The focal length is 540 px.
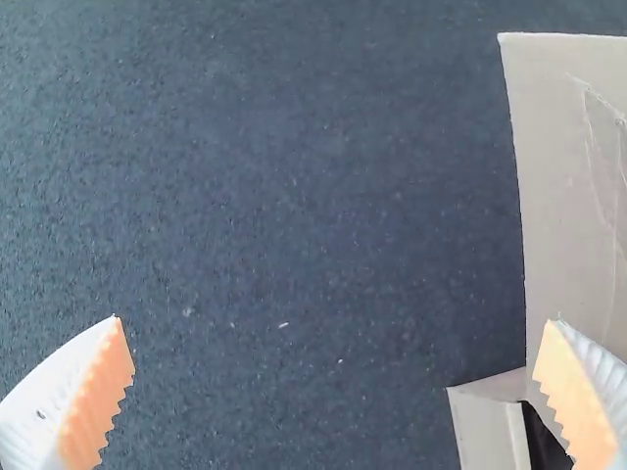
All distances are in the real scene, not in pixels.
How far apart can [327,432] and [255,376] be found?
46mm

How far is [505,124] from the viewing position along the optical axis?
299 millimetres

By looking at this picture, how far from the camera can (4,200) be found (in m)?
0.267

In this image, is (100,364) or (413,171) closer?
(100,364)

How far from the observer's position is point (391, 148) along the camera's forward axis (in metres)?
0.290

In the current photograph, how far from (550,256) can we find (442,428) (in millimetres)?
132

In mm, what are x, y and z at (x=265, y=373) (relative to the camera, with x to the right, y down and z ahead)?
(-36, 64, 260)

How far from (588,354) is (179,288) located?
0.688 ft

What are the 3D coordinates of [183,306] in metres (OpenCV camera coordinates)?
(-0.078, 0.032, 0.264)

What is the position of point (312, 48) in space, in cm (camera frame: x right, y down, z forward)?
(-1.5, -11.5, 29.9)

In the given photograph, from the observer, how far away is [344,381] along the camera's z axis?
26.3 cm

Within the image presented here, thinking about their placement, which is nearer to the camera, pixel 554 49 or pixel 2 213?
pixel 554 49

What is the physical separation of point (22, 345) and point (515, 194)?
295 mm

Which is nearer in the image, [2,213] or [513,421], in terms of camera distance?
[513,421]

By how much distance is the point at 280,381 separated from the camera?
0.854 feet

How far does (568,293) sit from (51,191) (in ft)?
0.881

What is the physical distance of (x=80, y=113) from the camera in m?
0.281

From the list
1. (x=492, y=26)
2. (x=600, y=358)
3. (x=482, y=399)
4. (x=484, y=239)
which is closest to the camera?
(x=600, y=358)

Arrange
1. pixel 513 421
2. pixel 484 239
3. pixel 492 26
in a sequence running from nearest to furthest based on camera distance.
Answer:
pixel 513 421 → pixel 484 239 → pixel 492 26

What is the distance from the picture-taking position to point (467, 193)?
288 millimetres

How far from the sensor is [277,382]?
10.24 inches

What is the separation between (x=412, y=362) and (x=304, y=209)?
0.097 meters

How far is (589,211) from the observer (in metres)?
0.157
